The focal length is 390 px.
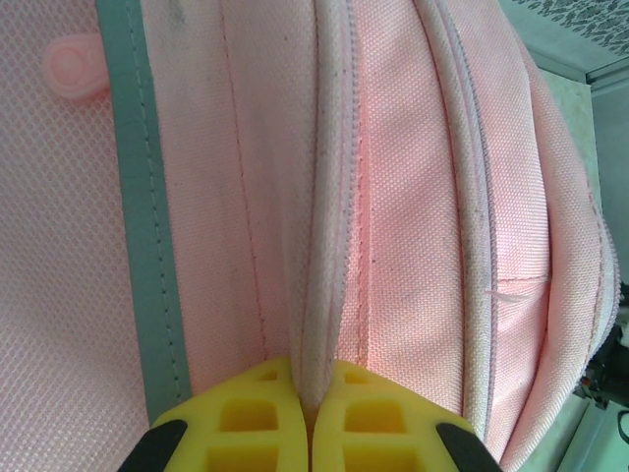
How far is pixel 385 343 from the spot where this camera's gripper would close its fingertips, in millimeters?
21

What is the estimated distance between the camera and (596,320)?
0.117 metres

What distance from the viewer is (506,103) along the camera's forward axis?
11.3 cm

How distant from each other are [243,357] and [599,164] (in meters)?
0.844

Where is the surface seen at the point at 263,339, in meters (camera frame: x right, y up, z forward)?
(-0.011, -0.025, 0.096)

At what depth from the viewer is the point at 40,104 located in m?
0.096

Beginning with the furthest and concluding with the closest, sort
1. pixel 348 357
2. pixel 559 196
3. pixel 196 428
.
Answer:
1. pixel 559 196
2. pixel 348 357
3. pixel 196 428

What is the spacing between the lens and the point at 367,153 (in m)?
0.092

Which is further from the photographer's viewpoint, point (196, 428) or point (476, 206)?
point (476, 206)

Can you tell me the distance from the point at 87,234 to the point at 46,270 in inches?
0.55

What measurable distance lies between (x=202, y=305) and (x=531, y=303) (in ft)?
0.316

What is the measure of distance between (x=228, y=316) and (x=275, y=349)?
15 mm

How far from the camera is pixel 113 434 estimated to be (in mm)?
98

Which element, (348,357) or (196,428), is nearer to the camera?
(196,428)

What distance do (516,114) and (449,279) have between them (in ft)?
0.182

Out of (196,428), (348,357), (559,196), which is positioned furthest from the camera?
(559,196)

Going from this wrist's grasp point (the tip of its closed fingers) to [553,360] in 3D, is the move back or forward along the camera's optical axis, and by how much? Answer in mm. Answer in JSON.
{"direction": "forward", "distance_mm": 26}

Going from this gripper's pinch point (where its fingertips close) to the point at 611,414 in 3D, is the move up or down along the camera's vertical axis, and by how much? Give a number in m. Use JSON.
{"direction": "down", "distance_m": 0.220}

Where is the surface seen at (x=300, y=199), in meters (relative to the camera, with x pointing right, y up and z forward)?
(-0.002, 0.008, 0.078)

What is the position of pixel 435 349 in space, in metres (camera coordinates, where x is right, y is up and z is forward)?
(0.034, -0.029, 0.101)

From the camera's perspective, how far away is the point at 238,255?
3.82 inches

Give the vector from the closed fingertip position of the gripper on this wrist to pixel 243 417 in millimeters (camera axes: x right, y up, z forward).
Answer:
(-13, 1, -22)

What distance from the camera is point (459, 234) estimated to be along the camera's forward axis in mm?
102

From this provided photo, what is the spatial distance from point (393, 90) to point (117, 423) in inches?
4.34

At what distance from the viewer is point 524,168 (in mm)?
113

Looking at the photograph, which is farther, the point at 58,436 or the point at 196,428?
the point at 58,436

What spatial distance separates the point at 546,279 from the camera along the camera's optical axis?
11.9 cm
